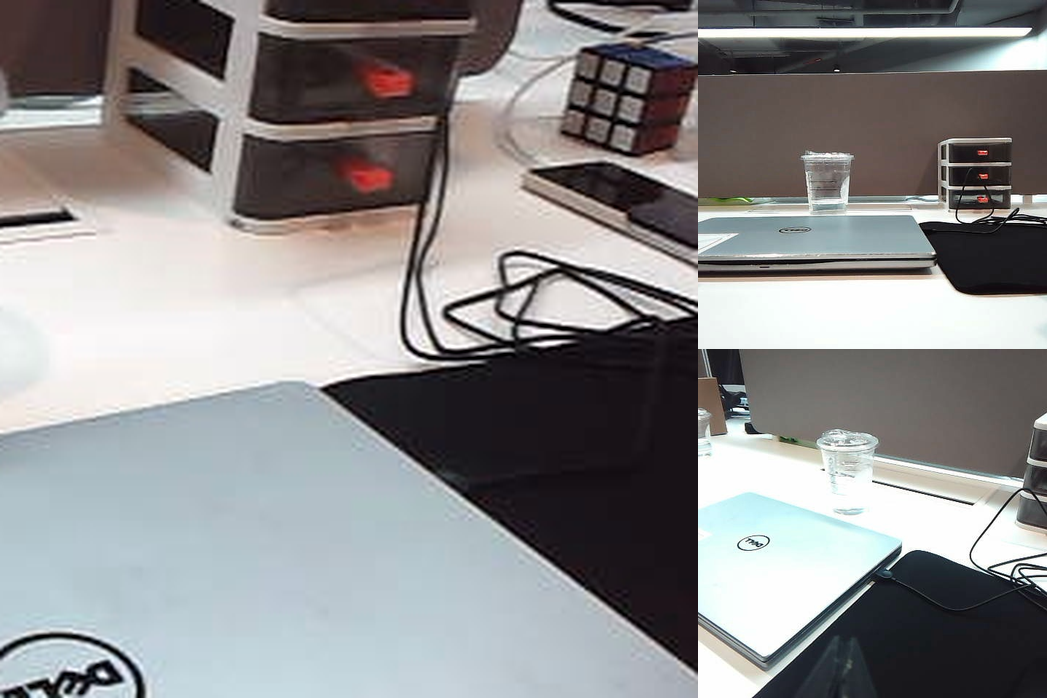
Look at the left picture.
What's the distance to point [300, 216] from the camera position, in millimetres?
688 millimetres
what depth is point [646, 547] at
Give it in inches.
17.7 inches
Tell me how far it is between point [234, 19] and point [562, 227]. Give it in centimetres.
22.2 centimetres
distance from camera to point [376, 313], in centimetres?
60.8 centimetres
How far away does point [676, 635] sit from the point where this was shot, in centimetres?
40.9 centimetres
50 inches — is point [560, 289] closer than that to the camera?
Yes
